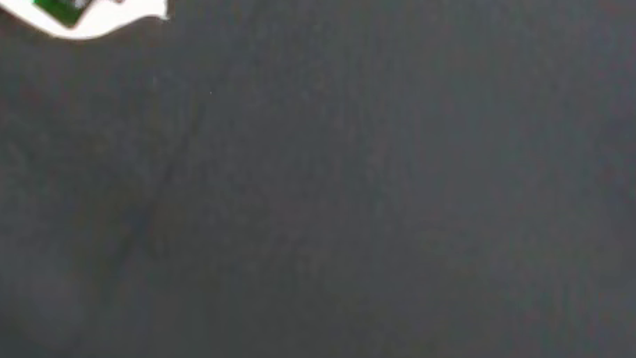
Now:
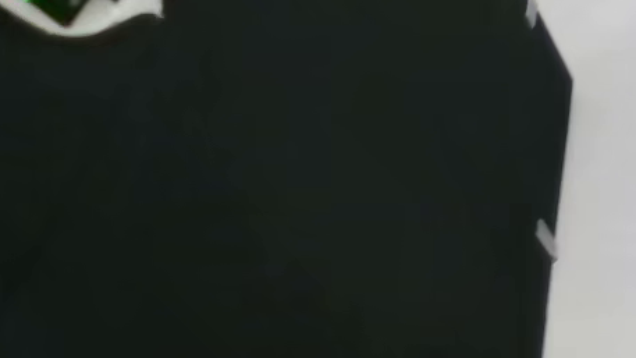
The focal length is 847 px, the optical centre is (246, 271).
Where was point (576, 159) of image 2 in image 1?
out of view
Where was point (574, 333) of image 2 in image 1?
out of view
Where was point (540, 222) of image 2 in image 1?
out of view
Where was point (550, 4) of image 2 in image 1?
out of view
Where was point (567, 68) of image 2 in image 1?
out of view
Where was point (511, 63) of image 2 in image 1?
out of view
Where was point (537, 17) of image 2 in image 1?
out of view
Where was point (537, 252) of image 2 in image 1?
out of view
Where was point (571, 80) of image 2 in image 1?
out of view
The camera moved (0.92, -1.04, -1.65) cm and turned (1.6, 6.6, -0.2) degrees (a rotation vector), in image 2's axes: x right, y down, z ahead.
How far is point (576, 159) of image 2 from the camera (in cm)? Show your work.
Same point in image 1: out of view, so can't triangulate
Estimated depth ≈ 94.2 cm
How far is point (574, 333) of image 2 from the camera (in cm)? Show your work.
Same point in image 1: out of view, so can't triangulate
Estimated depth ≈ 80.1 cm
